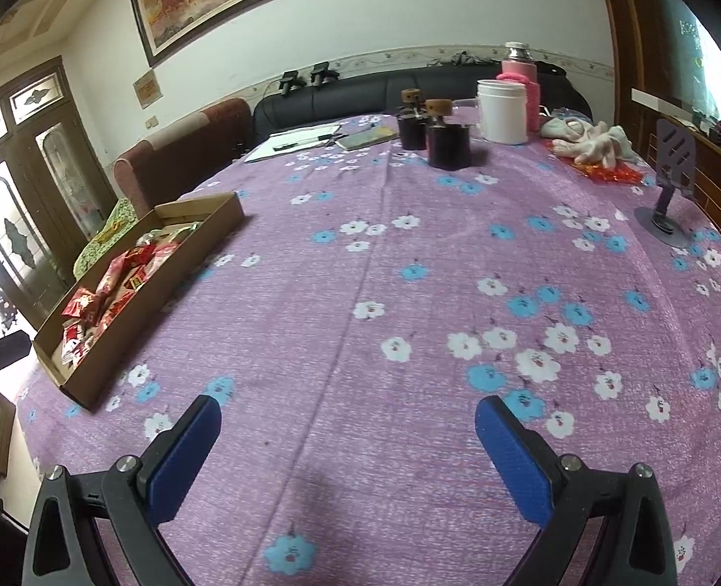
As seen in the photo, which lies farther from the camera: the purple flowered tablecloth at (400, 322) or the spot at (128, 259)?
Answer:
My answer is the spot at (128, 259).
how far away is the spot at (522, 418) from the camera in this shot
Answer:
Its depth is about 0.126 m.
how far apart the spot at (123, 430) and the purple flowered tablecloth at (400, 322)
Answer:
roughly 0.215 m
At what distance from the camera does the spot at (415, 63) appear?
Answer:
Maybe 1.279 m.
